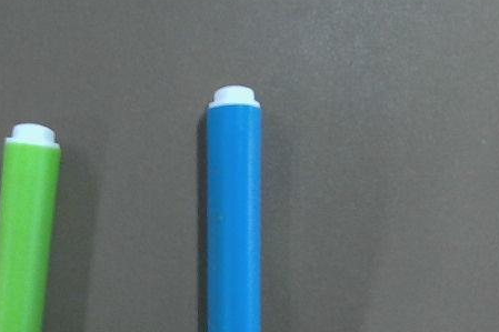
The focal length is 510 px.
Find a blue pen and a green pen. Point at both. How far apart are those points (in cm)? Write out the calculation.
Blue pen: at (233, 120), depth: about 14.9 cm
Green pen: at (31, 151), depth: about 14.4 cm
Difference in the image plane: about 5.8 cm
Depth difference = 14.9 - 14.4 = 0.5 cm
Distance = sqrt(difference in the image plane^2 + depth difference^2) = sqrt(5.8^2 + 0.5^2) = 5.8 cm
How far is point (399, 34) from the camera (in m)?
0.161
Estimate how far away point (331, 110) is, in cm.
16.0
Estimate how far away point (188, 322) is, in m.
0.158
